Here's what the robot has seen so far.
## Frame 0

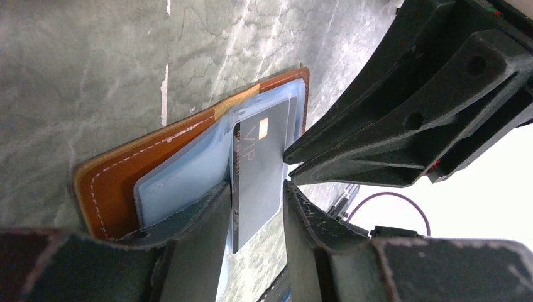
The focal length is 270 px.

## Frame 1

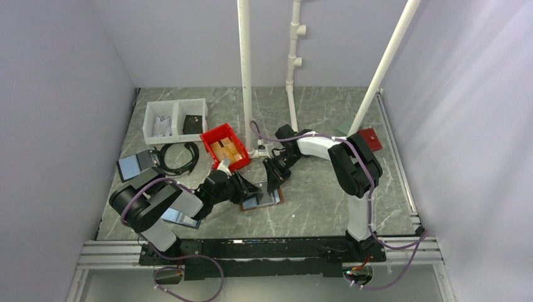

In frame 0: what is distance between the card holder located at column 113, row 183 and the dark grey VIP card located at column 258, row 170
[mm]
~86 mm

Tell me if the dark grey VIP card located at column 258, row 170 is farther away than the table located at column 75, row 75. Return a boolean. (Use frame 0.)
True

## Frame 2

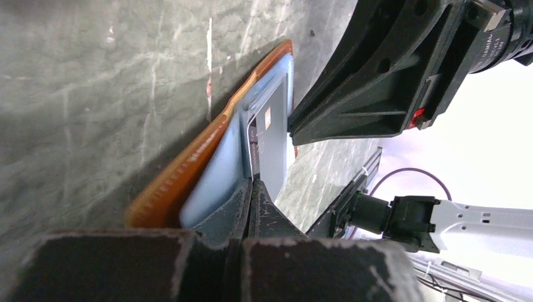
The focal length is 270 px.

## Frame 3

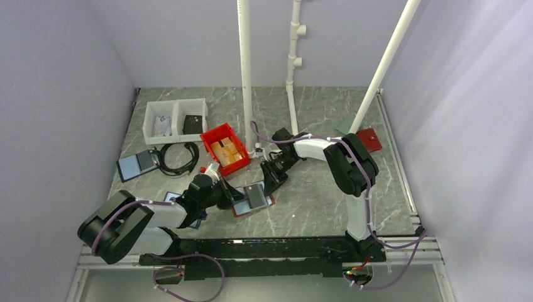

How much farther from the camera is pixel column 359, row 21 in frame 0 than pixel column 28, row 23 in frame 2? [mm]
215 mm

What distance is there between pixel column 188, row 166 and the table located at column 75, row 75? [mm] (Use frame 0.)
~52 mm

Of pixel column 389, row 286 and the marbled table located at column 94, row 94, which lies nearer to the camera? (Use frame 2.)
Pixel column 389, row 286

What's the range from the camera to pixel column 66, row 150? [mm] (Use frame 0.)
~76 mm

